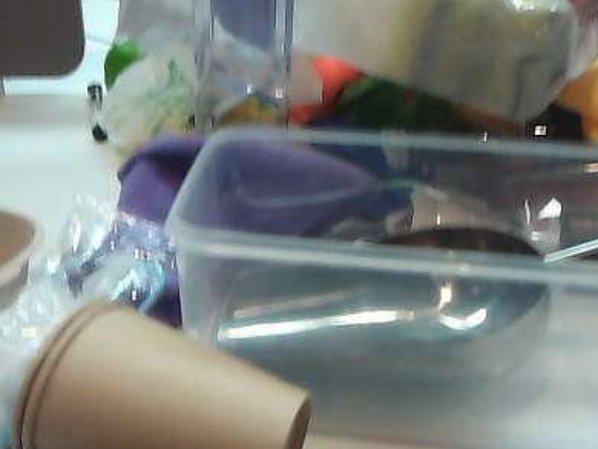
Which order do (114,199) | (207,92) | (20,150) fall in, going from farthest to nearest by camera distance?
(20,150), (114,199), (207,92)

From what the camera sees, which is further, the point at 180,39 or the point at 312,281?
the point at 180,39

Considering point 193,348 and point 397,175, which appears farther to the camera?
point 397,175

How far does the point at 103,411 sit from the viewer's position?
0.25m

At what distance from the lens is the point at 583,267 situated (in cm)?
26.9

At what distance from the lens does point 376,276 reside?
277 mm

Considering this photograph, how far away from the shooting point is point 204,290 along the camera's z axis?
29.1 centimetres

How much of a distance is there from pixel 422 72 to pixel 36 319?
27.2cm

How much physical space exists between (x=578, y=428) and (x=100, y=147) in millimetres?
455

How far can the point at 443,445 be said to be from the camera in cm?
32.1

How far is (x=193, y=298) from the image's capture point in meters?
0.29

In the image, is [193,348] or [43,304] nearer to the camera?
[193,348]

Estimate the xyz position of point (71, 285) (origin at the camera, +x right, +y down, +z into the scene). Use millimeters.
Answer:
(-118, 32, 355)

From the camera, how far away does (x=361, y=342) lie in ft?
0.97

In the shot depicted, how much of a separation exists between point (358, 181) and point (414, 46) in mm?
96

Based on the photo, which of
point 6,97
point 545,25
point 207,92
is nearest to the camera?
point 545,25

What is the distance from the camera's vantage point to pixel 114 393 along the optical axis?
0.827ft

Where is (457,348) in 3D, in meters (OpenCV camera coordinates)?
(0.066, 0.052, 0.295)

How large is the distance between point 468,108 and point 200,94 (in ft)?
0.59

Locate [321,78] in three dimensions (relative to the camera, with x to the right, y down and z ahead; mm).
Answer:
(17, -113, 545)

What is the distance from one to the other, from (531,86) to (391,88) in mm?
125

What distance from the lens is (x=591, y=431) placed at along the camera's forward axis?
1.106 ft

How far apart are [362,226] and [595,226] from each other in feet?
0.42
